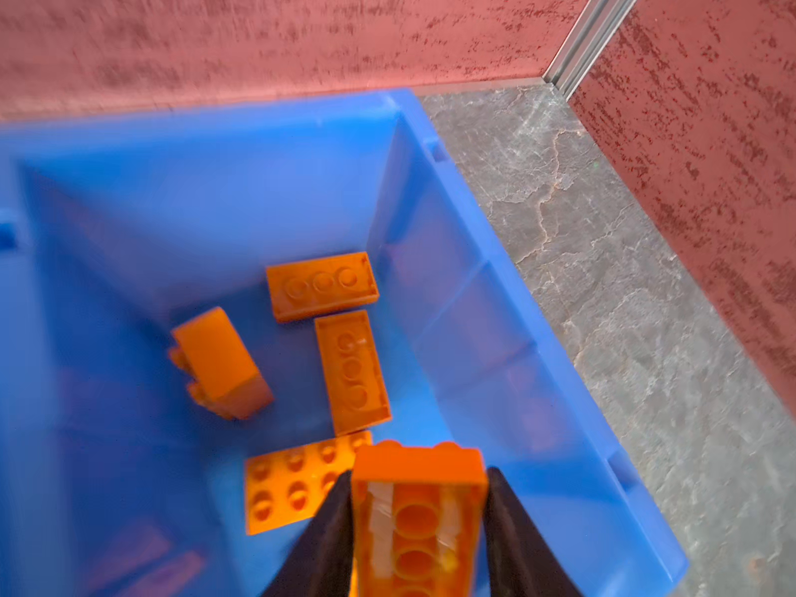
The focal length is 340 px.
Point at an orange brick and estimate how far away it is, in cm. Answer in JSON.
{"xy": [318, 287], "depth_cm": 21.1}
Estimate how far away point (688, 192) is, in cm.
38.6
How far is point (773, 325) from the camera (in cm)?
35.5
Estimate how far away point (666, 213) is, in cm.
41.1
